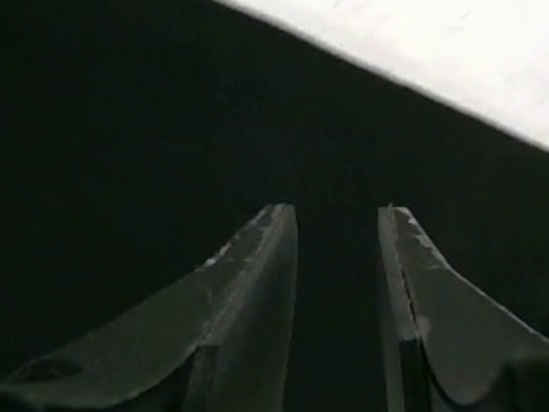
Camera distance of point (29,25)? 0.243 m
depth from camera for point (155,322) 0.092 m
What's the range from the camera to point (330,352)? 0.314 m
Hey, which is nearer the camera, point (495,224) or point (103,141)? point (103,141)
Camera-to-point (326,388) range? 0.312 m
depth from camera for point (149,167) 0.266 m
